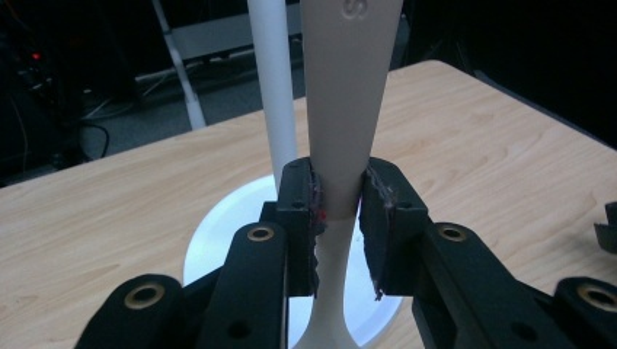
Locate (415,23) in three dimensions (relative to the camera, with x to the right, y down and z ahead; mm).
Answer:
(471, -653, 1362)

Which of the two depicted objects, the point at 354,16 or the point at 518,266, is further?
the point at 518,266

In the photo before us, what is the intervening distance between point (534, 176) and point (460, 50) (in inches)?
47.12

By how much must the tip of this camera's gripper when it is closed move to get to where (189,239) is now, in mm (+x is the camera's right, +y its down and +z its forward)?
(-132, 61, 213)

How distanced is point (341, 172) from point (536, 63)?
1546mm

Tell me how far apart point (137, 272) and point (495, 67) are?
161.1 cm

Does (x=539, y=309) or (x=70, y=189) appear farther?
(x=70, y=189)

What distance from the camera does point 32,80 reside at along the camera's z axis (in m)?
1.266

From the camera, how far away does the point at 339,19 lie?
0.061 metres

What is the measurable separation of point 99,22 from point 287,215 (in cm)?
159.9

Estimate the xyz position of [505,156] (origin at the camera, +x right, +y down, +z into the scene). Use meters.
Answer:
(0.244, -0.022, 0.384)

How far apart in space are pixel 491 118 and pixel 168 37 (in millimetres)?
1356

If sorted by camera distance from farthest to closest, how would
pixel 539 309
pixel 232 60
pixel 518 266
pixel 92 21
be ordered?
1. pixel 232 60
2. pixel 92 21
3. pixel 518 266
4. pixel 539 309

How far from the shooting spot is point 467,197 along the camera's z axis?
34.2cm

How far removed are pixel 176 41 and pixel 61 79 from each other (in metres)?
0.614

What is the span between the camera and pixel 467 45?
1389 mm

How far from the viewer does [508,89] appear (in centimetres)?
140.2

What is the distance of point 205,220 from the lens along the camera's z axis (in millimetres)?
331

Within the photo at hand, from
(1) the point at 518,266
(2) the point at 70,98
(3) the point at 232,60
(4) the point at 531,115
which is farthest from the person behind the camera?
(3) the point at 232,60

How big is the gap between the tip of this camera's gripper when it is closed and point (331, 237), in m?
0.016

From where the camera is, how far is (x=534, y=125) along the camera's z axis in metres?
0.423

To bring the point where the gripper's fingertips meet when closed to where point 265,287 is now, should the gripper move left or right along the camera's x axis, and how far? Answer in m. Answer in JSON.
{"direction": "left", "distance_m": 0.018}

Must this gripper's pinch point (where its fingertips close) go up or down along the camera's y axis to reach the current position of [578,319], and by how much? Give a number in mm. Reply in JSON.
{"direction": "down", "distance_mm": 19}

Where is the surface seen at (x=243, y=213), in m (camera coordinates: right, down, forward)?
(-0.067, 0.041, 0.335)

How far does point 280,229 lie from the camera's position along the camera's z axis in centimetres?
7.4

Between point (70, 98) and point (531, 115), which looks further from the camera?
point (70, 98)

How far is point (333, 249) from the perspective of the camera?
11.8cm
